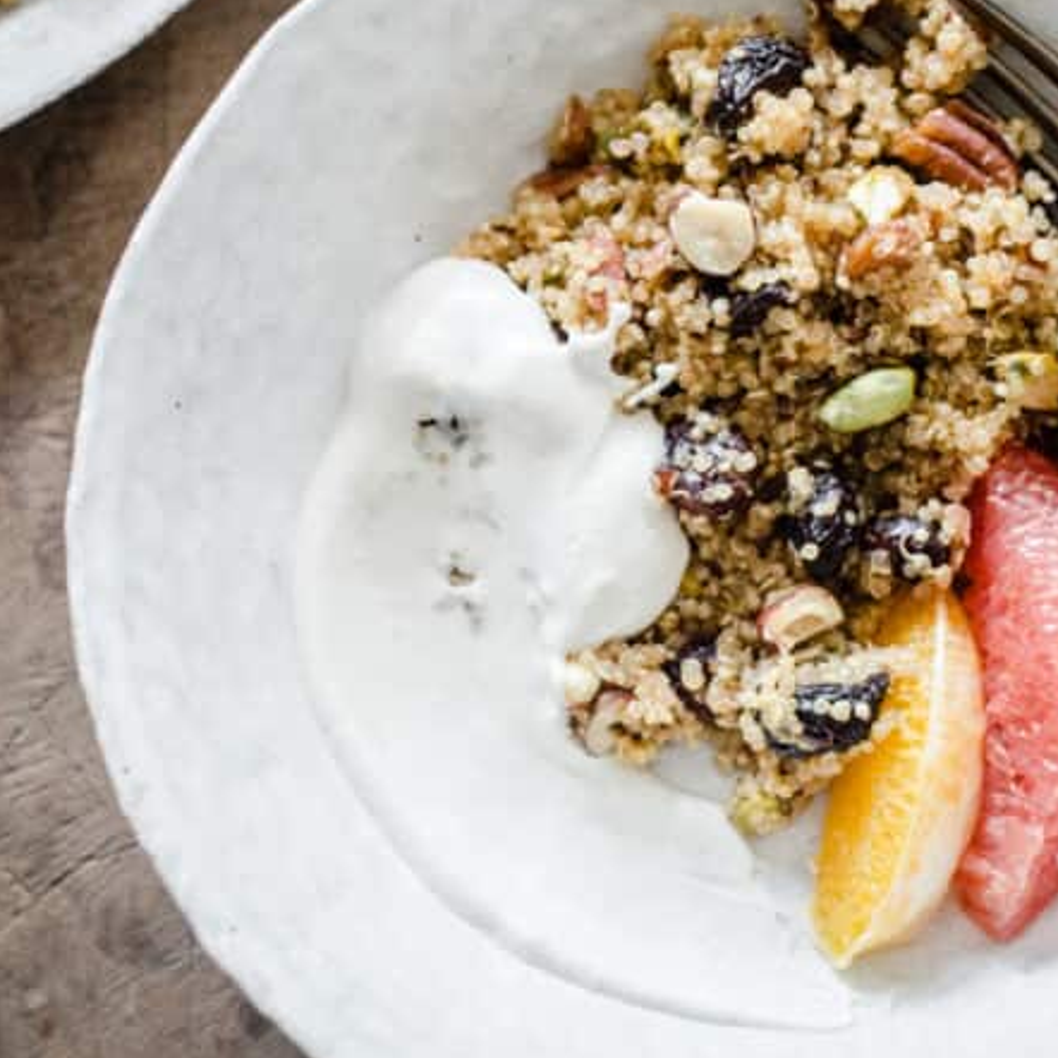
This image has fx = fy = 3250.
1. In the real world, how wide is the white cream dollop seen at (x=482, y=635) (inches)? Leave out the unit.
2.3
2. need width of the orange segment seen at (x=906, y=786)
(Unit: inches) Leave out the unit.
0.8
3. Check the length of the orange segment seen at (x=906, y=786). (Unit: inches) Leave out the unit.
2.1
